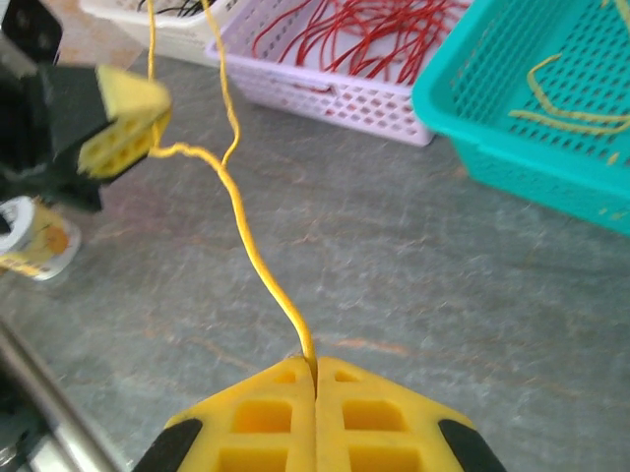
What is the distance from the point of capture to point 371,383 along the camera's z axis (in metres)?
0.076

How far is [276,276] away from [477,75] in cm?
23.8

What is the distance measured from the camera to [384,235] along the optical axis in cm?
33.8

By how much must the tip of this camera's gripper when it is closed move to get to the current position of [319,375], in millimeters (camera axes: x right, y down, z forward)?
(0, -6, -14)

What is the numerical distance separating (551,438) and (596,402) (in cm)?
3.6

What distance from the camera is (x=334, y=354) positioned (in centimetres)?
30.4

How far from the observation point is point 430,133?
0.351m

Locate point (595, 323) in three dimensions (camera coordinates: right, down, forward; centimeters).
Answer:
(18.9, 6.2, 26.1)

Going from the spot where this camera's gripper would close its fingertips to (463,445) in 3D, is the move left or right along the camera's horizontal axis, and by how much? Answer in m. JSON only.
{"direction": "right", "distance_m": 0.021}

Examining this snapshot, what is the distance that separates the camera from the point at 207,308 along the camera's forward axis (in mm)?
359

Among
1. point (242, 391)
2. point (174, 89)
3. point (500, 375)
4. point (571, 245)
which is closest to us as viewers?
point (242, 391)

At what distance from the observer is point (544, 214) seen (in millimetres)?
303

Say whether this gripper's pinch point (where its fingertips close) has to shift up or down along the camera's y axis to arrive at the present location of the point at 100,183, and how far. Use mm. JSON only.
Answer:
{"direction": "up", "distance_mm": 67}

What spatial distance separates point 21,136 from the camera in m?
0.210

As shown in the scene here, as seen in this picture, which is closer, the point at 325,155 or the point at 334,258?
the point at 334,258

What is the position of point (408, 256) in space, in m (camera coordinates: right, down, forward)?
(0.075, 0.020, 0.323)

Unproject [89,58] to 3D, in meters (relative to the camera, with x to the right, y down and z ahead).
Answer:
(-0.375, -0.284, 0.621)

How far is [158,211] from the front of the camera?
1.427 feet

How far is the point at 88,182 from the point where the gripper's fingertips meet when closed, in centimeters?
21.4

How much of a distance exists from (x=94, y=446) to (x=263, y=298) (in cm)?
19.2

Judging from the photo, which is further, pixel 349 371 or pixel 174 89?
pixel 174 89

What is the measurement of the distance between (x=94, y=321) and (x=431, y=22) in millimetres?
479

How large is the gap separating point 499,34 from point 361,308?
0.808ft

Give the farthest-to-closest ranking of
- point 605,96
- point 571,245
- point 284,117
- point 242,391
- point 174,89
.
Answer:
1. point 174,89
2. point 284,117
3. point 605,96
4. point 571,245
5. point 242,391

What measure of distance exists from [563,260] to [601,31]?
238 mm

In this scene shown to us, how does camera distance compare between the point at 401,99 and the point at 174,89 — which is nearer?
the point at 401,99

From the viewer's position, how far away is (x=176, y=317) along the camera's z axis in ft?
1.196
